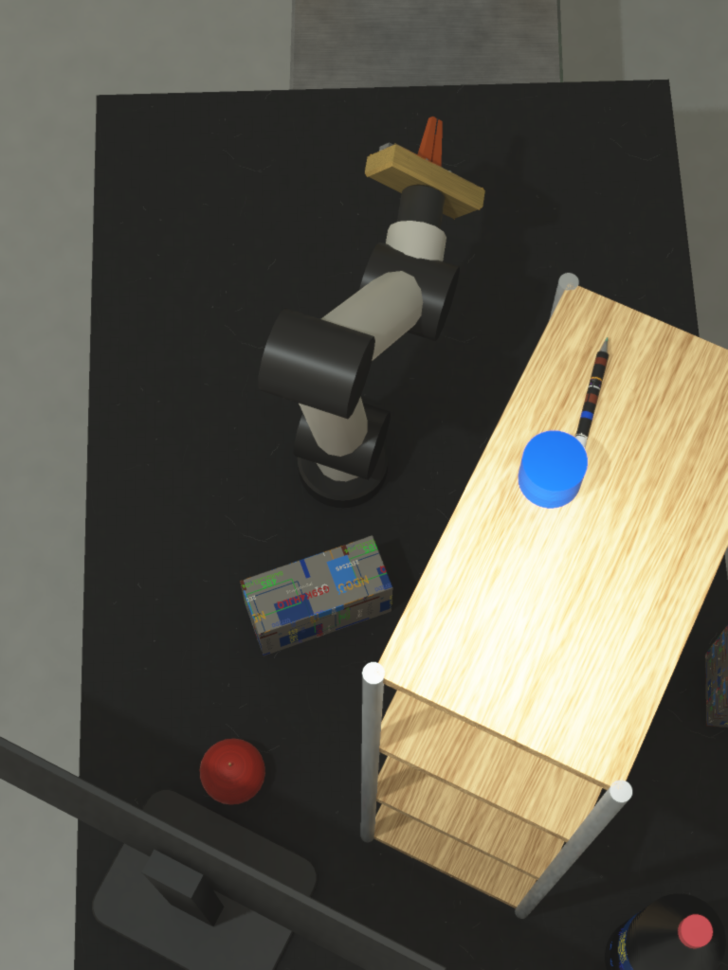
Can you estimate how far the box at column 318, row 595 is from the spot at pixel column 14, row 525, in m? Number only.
1.12

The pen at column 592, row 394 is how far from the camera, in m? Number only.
1.27

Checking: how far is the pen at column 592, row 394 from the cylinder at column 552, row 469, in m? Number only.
0.09

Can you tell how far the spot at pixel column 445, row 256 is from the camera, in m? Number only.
2.18

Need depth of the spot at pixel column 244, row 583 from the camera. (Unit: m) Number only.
1.92

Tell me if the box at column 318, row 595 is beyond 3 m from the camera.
Nope

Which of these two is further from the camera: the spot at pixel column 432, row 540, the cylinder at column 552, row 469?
spot at pixel column 432, row 540

